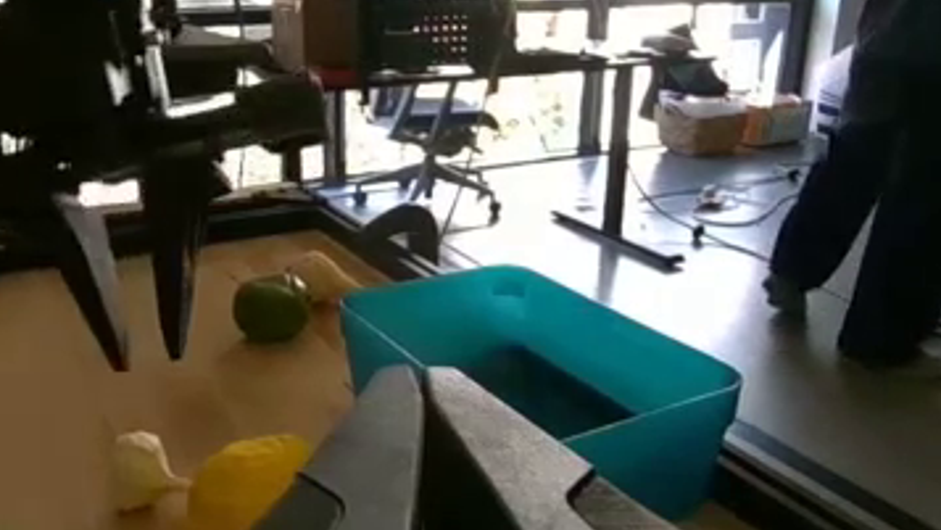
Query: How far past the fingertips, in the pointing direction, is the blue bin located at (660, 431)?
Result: 21.0 cm
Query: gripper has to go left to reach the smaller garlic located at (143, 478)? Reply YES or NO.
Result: YES
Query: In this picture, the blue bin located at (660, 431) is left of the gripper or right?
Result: Right
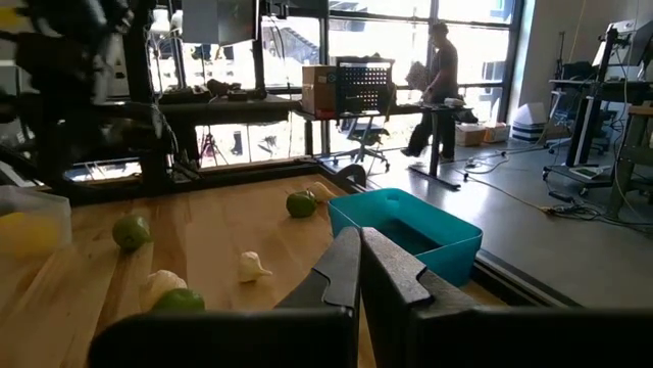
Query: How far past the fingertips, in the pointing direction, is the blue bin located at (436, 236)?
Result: 30.2 cm
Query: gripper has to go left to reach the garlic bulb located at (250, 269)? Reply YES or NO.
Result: YES
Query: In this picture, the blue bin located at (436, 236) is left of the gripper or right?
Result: Right
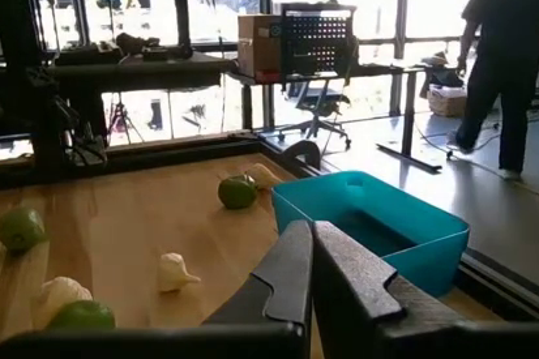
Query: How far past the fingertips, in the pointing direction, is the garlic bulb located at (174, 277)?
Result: 23.8 cm
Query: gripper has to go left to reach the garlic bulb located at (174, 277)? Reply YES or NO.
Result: YES
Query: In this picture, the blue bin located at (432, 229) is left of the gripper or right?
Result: Right
